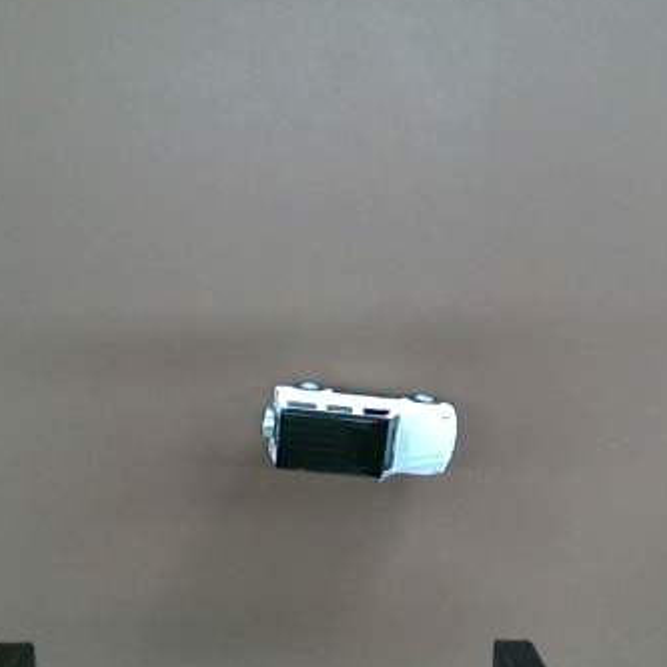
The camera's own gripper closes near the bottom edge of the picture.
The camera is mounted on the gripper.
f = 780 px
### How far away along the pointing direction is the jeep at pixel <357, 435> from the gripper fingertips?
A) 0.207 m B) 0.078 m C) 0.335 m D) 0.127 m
C

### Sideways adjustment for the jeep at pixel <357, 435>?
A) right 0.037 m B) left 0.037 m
A

